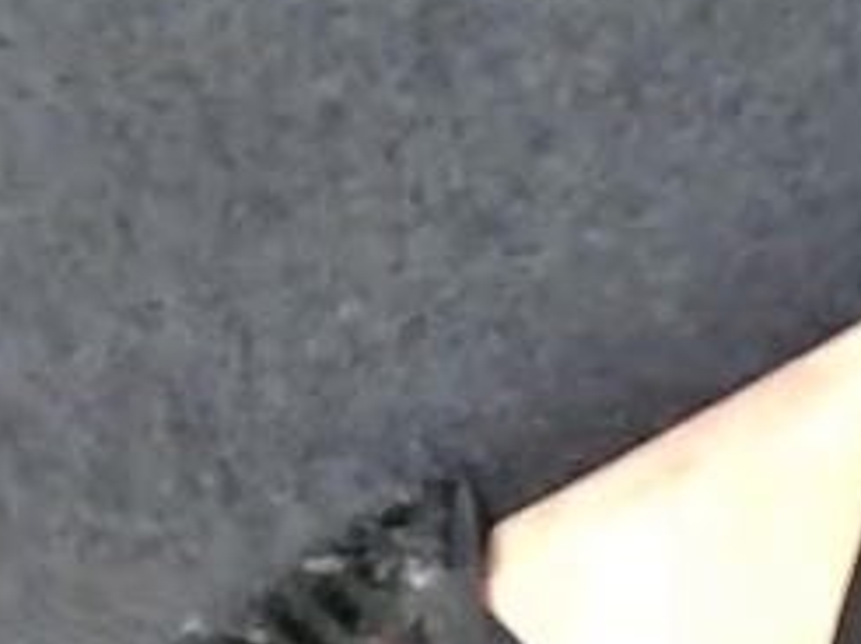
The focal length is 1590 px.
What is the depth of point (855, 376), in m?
0.111
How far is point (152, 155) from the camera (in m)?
0.103
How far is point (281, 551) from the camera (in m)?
0.117
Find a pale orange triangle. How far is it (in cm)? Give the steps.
Pixel: (715, 568)
Endpoints: (524, 509), (843, 603)
Apparent size = √((843 − 524)² + (603 − 509)²) = 333 px
Actual size ≈ 2.5 cm
Depth = focal length × actual size ÷ apparent size = 1590 × 2.5 ÷ 333 = 11.9 cm
